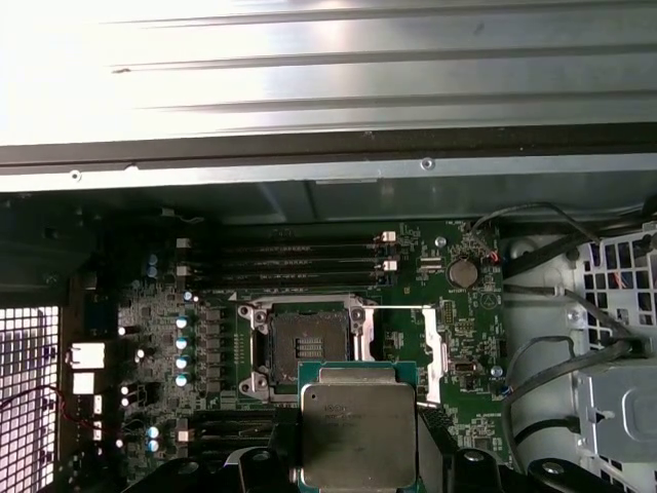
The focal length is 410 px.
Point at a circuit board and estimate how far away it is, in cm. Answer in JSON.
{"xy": [441, 271], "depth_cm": 29.9}
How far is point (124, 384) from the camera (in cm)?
29.6
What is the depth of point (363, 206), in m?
0.261
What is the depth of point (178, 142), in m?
0.158
